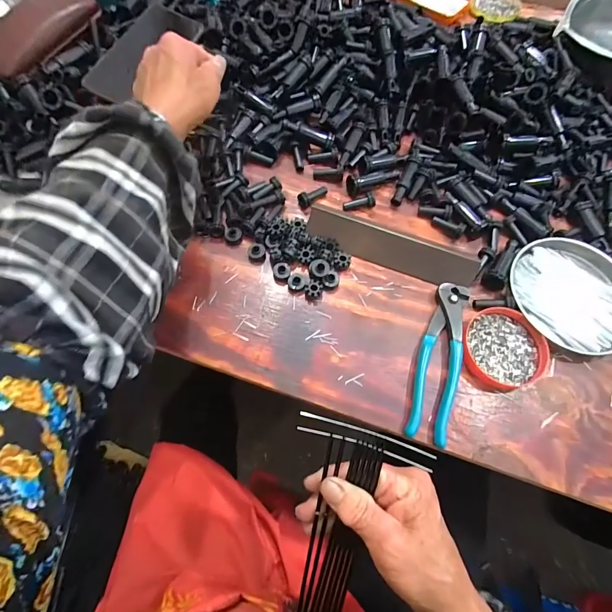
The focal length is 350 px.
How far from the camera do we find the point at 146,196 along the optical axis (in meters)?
0.267

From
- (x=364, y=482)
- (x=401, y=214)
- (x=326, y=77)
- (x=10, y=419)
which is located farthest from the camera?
(x=326, y=77)

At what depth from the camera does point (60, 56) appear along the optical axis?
0.444m

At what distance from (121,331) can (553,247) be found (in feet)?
1.491

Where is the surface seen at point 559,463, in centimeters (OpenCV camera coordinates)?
(23.2, 14.4, 32.5)

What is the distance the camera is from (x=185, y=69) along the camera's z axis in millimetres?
327

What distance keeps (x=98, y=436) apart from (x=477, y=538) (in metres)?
0.989

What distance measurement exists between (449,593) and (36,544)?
23.5 cm

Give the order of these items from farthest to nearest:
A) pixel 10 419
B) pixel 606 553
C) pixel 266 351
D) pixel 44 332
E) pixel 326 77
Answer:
pixel 606 553 > pixel 326 77 > pixel 266 351 > pixel 44 332 > pixel 10 419

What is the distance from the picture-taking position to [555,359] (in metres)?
0.364

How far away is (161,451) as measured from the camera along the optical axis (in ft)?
1.683

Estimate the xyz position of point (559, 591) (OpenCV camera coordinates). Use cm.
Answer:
(67.8, 76.5, 95.0)

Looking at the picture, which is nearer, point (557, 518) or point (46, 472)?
point (46, 472)

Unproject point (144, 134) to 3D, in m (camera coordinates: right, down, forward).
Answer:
(-0.126, -0.134, 0.275)

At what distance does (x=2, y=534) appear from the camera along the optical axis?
0.129m

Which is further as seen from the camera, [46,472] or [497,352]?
[497,352]

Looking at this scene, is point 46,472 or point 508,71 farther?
point 508,71

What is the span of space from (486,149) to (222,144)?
339 millimetres

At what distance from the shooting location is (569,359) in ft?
1.192

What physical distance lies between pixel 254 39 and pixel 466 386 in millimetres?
515

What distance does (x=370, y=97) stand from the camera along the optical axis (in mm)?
494

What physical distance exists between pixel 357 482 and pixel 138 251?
9.14 inches

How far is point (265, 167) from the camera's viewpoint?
45.2cm
